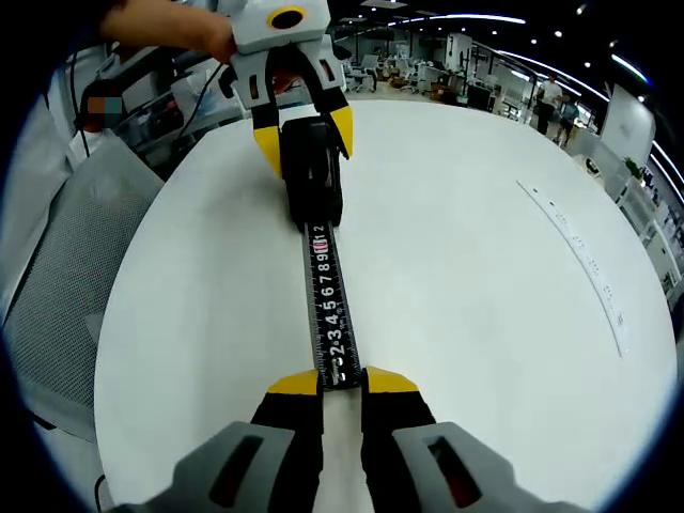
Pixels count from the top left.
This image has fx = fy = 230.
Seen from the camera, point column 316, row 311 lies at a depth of 13.6 centimetres.
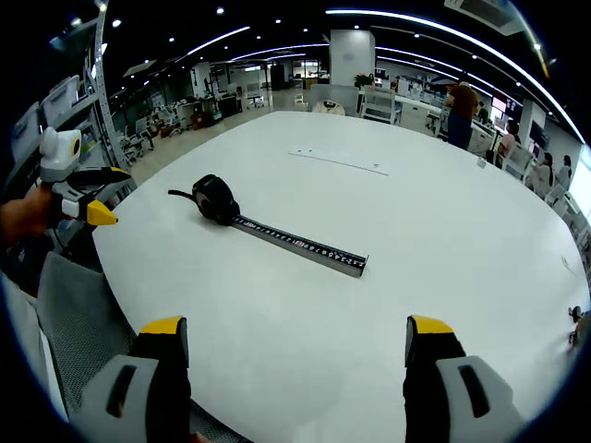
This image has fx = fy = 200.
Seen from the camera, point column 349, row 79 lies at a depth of 415.4 centimetres.
